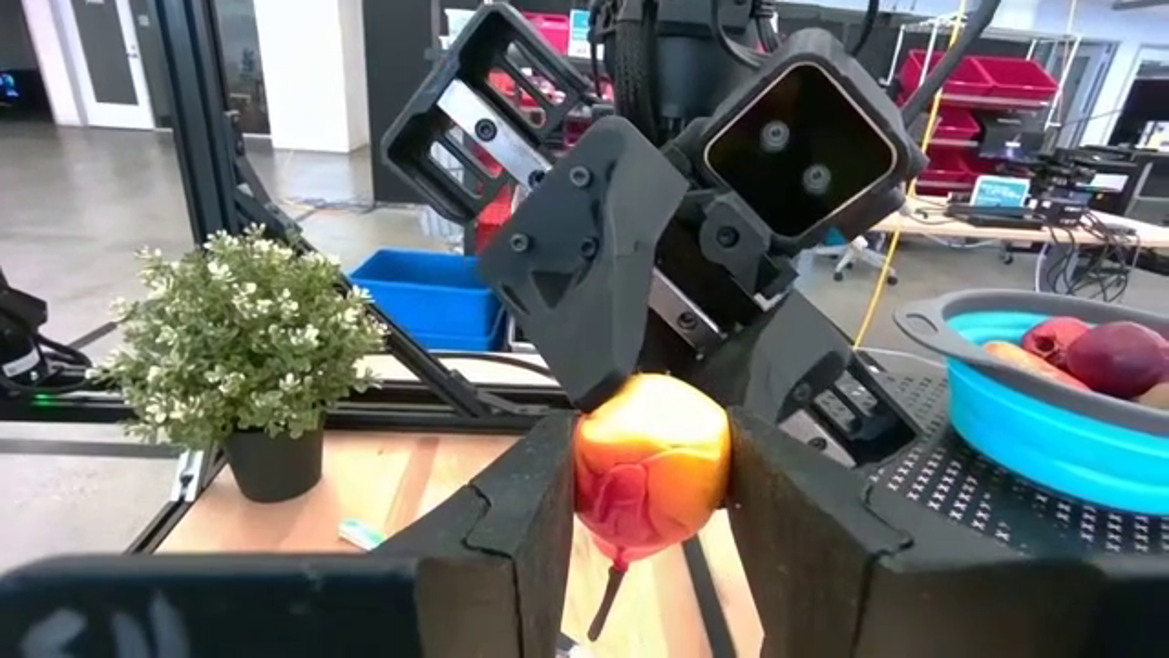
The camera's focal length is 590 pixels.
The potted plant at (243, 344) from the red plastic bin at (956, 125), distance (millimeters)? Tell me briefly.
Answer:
Around 5413 mm, point to point.
